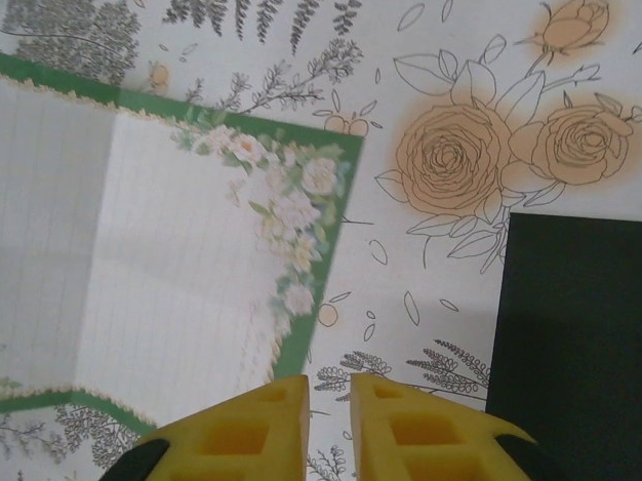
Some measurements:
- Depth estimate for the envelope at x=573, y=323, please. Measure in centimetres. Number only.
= 12.7
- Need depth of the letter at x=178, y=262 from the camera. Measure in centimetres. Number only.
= 19.8
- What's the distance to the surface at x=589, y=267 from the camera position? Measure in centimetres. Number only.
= 12.6
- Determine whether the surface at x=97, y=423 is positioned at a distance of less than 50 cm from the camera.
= yes
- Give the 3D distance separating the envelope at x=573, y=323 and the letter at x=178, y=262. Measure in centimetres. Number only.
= 16.8
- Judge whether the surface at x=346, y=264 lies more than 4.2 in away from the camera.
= yes
